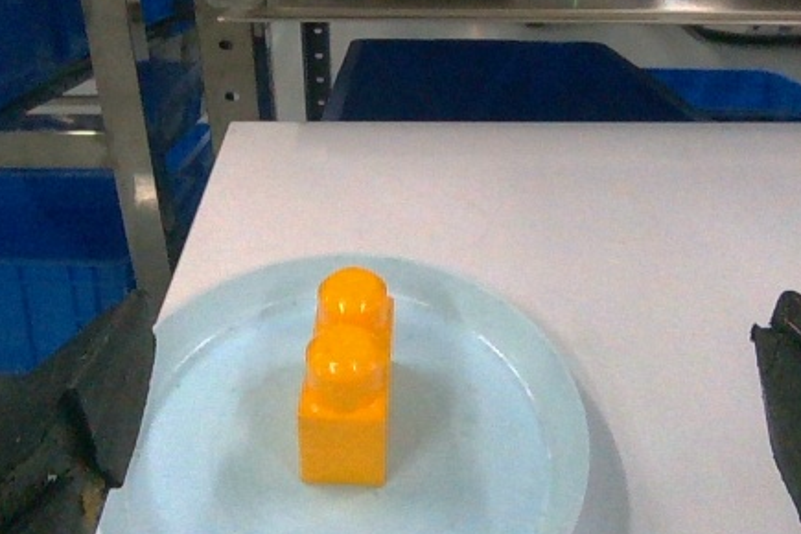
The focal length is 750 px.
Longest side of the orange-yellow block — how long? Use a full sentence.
The estimated length of the orange-yellow block is 3.1 inches.
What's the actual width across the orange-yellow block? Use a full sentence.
The orange-yellow block is roughly 1.2 inches across.
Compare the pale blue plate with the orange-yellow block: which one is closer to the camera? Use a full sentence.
Comparing the pale blue plate and the orange-yellow block, the smaller distance from the camera belongs to the orange-yellow block.
